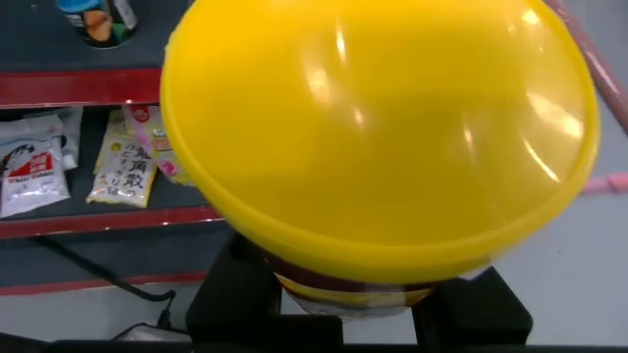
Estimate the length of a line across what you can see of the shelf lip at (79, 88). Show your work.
Real span ~ 3.9 cm
Edge pixels: (79, 70), (80, 104)
Span in pixels = sqrt((80 - 79)**2 + (104 - 70)**2) = 34 px
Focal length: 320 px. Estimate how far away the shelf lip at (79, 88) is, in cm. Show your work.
Distance from the camera = focal length * real span / span in pixels = 320 * 3.9 / 34 = 36.7 cm
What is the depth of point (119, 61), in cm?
37.2
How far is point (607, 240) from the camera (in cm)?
134.6
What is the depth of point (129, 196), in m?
0.723
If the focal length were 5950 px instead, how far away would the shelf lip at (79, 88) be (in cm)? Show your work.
Distance from the camera = focal length * real span / span in pixels = 5950 * 3.9 / 34 = 682.5 cm
